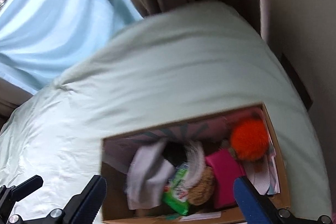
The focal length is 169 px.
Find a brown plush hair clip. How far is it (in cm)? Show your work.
Location: (203, 184)
Edge pixels: (191, 204), (214, 173)
Size in the image = √((214 − 191)² + (204 − 173)²) = 39 px
Physical size ≈ 6.1 cm
Depth = focal length × physical size ÷ size in the image = 169 × 6.1 ÷ 39 = 26.4 cm
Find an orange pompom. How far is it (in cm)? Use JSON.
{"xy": [249, 139], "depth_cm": 25.7}
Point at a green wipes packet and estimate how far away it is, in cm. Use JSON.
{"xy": [176, 194], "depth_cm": 27.8}
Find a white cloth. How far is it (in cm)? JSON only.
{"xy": [147, 177], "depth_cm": 28.6}
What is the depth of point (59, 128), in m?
0.582
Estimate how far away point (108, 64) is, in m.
0.574
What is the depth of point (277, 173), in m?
0.207
